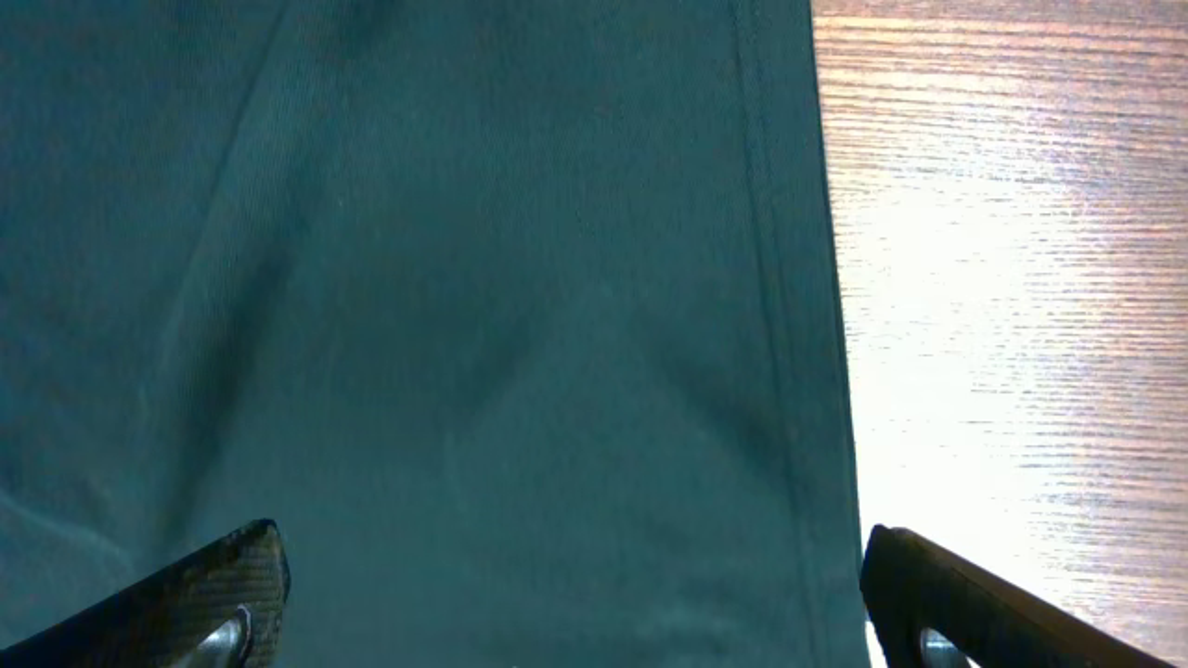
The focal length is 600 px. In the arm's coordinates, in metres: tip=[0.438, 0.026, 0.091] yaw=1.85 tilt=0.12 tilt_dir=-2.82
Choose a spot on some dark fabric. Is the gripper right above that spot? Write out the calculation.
Dark fabric: at (418, 279)
Spot straight below the gripper: (592, 345)
Error right in the image: about -0.053 m
Error up in the image: about 0.021 m
Image right, in the arm's axes = (cos(yaw), sin(yaw)) = (cos(1.85), sin(1.85)) = (-0.276, 0.961)
Image up, in the arm's axes = (-sin(yaw), cos(yaw)) = (-0.961, -0.276)
Move = error right * image right + error up * image up = -0.053 * (-0.276, 0.961) + 0.021 * (-0.961, -0.276) = (-0.006, -0.057) m
Goal = tip + move = (0.438, 0.026) + (-0.006, -0.057) = (0.432, -0.031) m
Length of the move = sqrt((-0.006)^2 + (-0.057)^2) = 0.057 m
Lined up (within 0.02 m)? 0.057 >= 0.02, so no
